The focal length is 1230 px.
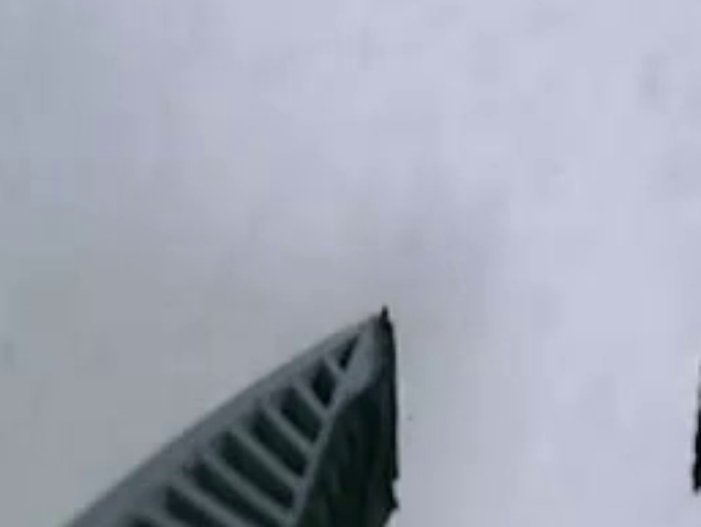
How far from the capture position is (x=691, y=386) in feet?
0.626

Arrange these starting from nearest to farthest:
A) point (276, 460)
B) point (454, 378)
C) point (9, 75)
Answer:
point (276, 460) < point (454, 378) < point (9, 75)

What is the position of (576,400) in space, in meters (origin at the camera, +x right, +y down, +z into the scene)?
(0.035, 0.021, 0.194)

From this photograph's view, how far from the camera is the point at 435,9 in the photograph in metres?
0.221

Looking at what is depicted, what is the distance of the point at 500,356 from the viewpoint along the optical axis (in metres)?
0.199

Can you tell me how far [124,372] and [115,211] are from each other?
29mm

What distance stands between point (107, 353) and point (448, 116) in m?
0.070

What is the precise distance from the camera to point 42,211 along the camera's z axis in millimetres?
226

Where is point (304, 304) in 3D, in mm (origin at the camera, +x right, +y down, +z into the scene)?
(-8, 7, 209)

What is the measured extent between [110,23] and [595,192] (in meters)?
0.099

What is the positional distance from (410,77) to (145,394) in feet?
0.229

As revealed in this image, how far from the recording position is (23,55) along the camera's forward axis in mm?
238

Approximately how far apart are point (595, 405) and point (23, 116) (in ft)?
0.386

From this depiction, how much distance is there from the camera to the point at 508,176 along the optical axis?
0.682 feet

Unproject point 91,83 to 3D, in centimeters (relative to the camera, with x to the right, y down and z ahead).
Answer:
(-4.8, -3.4, 23.3)

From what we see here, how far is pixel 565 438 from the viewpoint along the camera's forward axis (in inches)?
7.59

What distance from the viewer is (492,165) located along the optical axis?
0.687 feet

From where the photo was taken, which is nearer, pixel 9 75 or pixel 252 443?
pixel 252 443

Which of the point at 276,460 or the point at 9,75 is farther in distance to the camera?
the point at 9,75

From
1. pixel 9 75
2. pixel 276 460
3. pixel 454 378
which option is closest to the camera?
pixel 276 460

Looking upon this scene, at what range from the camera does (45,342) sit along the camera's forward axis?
218 millimetres

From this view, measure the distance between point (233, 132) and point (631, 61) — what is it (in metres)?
0.072

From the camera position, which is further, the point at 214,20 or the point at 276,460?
the point at 214,20
